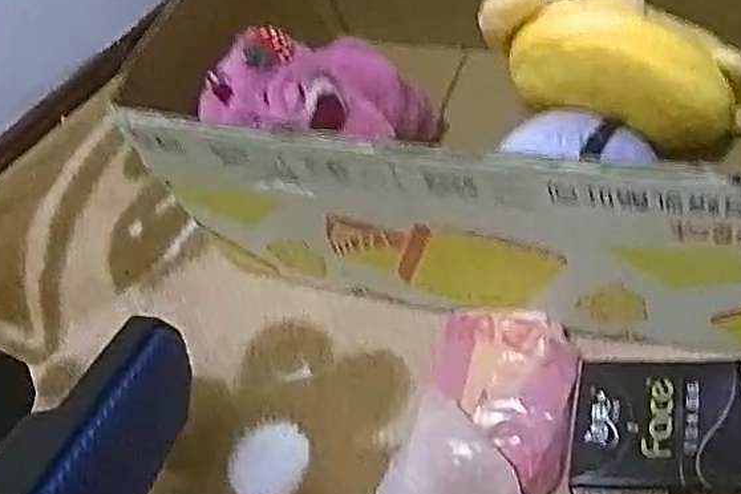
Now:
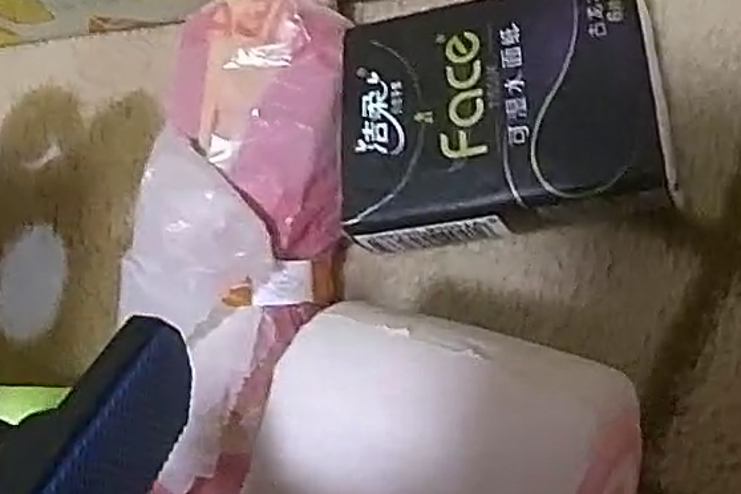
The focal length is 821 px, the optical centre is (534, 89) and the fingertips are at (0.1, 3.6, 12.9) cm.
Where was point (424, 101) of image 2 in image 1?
[633, 417]
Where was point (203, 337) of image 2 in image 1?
out of view
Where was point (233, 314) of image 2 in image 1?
out of view
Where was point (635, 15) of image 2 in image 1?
out of view
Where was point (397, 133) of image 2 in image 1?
[613, 433]
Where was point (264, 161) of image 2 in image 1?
[517, 431]
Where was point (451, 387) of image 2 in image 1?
out of view
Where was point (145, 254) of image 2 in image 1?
[420, 473]
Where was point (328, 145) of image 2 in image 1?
[562, 429]
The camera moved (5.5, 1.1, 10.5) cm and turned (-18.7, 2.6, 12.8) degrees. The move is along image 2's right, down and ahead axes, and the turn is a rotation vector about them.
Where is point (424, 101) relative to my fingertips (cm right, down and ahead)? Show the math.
Same point in image 1: (633, 417)
Lens distortion: too large to triangulate
Estimated depth ≈ 16.0 cm
Right of the camera = (x - centre x) × depth / focal length = (424 - 534) × 16.0 / 821 = -2.1 cm
Down from the camera = (y - centre y) × depth / focal length = (101 - 89) × 16.0 / 821 = 0.2 cm
Offset = (right, down, depth) - fingertips = (-2.1, 0.2, 16.0) - (0.1, 3.6, 12.9) = (-2.2, -3.4, 3.1) cm
Would the fingertips close on that exact spot? no
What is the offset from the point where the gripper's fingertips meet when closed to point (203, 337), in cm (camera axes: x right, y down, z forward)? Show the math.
Same point in image 1: out of view, so can't triangulate
Estimated depth ≈ 14.9 cm
Right of the camera ≈ -6.6 cm
Down from the camera ≈ 5.0 cm
Offset = (right, down, depth) - fingertips = (-6.6, 5.0, 14.9) - (0.1, 3.6, 12.9) = (-6.7, 1.4, 2.0) cm
Would the fingertips close on that exact spot? no
